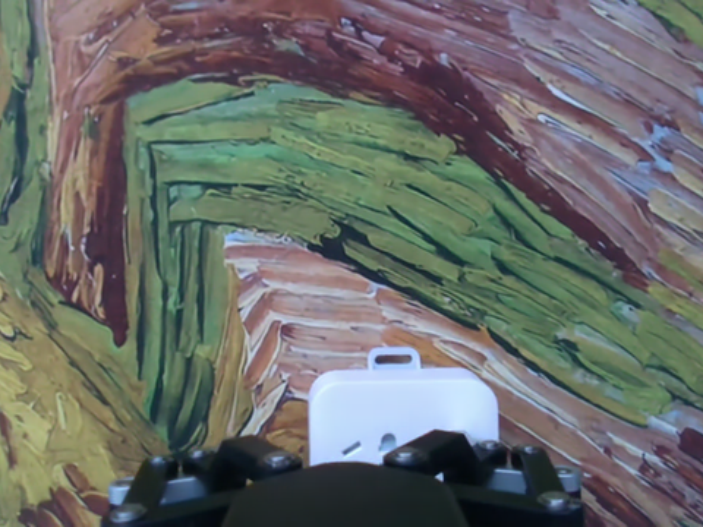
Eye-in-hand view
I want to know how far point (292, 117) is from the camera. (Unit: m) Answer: 0.272 meters.
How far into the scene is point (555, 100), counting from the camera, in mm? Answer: 281 millimeters.
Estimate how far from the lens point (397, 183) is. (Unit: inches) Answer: 10.9 inches.
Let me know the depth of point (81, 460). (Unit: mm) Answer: 269 millimeters.
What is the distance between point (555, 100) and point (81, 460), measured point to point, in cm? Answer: 24.6 centimeters.
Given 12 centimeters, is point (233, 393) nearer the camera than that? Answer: No.
